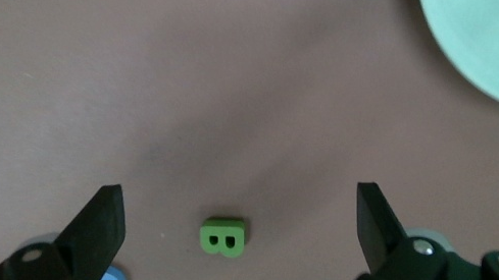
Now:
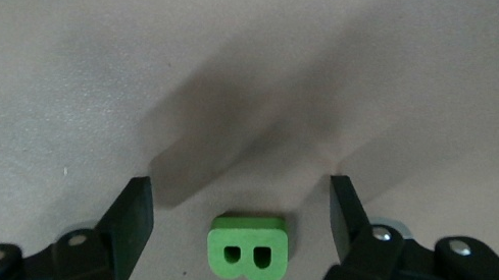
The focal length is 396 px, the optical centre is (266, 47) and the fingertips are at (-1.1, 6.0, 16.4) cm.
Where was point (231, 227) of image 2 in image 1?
[213, 225]
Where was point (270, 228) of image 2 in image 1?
[234, 226]
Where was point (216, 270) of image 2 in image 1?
[205, 248]
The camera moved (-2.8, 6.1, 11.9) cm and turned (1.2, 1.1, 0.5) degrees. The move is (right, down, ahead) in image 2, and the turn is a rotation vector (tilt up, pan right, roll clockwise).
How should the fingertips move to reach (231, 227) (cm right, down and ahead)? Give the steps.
Same point in image 1: (213, 225)
Lens distortion: small
With the camera's turn undone = (213, 225) rotated by (-1.2, -1.1, -0.5) degrees = (206, 236)
Parallax in x = 206 - 231 = -25 px
Pixels from centre = 206 - 266 = -60 px
Depth = (focal length * move right - pixels from centre * move ahead) / parallax = (396 * (-2.8) - (-60) * 11.9) / (-25) = (-1108.8 - (-714)) / (-25) = -394.8 / (-25) = 15.8 cm
Right of the camera = (x - centre x) * depth / focal length = (231 - 266) * 15.8 / 396 = -1.4 cm
Down from the camera = (y - centre y) * depth / focal length = (227 - 47) * 15.8 / 396 = 7.2 cm
Offset = (right, down, depth) - fingertips = (-1.4, 7.2, 15.8) - (-1.1, 6.0, 16.4) = (-0.3, 1.2, -0.6) cm
Between the fingers? maybe
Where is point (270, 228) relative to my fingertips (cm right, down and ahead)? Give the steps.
Same point in image 1: (234, 226)
Lens distortion: small
With the camera's turn undone = (234, 226) rotated by (-1.2, -1.1, -0.5) degrees = (228, 237)
Parallax in x = 228 - 270 = -42 px
Pixels from centre = 228 - 266 = -38 px
Depth = (focal length * move right - pixels from centre * move ahead) / parallax = (396 * (-2.8) - (-38) * 11.9) / (-42) = (-1108.8 - (-452.2)) / (-42) = -656.6 / (-42) = 15.6 cm
Right of the camera = (x - centre x) * depth / focal length = (270 - 266) * 15.6 / 396 = 0.2 cm
Down from the camera = (y - centre y) * depth / focal length = (228 - 47) * 15.6 / 396 = 7.1 cm
Offset = (right, down, depth) - fingertips = (0.2, 7.1, 15.6) - (-1.1, 6.0, 16.4) = (1.3, 1.1, -0.8) cm
Between the fingers? maybe
